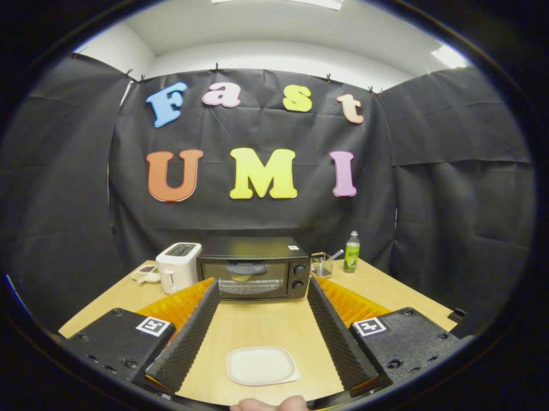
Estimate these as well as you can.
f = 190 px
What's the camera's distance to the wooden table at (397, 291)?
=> 476 mm.
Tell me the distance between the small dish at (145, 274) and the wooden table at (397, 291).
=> 947 mm.
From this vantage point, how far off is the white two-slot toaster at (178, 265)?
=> 471 mm.
